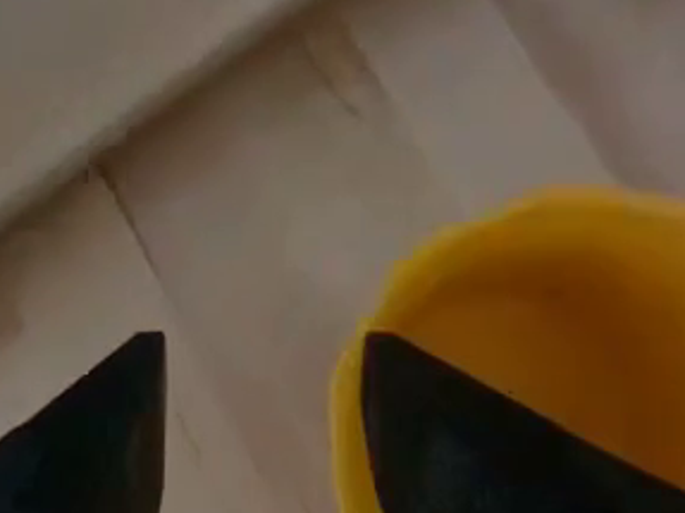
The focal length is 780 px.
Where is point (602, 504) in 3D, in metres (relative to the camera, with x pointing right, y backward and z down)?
(0.020, -0.066, 0.020)

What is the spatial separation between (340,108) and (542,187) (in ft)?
0.214

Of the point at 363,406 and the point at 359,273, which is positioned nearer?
the point at 363,406

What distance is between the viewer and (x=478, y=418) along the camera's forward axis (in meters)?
0.082

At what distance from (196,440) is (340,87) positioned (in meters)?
0.120

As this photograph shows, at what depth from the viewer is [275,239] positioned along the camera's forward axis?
0.243 metres

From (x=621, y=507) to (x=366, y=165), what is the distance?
18.6 centimetres

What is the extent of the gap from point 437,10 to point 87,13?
110 mm

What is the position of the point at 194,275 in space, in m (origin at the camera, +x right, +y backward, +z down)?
(-0.048, -0.242, 0.006)

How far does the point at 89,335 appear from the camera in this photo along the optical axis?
24.0cm

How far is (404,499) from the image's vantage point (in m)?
0.094

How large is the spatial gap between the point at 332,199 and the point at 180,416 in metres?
0.083

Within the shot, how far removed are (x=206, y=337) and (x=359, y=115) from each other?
0.085 m

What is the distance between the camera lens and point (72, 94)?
20.5 cm

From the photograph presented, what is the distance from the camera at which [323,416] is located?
23.6 cm

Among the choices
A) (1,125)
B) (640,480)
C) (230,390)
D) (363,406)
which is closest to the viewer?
(640,480)

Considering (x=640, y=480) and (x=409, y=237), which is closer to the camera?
(x=640, y=480)

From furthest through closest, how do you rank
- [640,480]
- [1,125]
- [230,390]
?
[230,390], [1,125], [640,480]

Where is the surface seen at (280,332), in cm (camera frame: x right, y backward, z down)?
(-2.0, -23.9, 2.3)

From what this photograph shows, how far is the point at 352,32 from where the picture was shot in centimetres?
25.0

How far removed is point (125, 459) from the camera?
6.9 centimetres

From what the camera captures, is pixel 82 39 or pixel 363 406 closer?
pixel 363 406

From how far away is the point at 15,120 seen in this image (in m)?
0.205
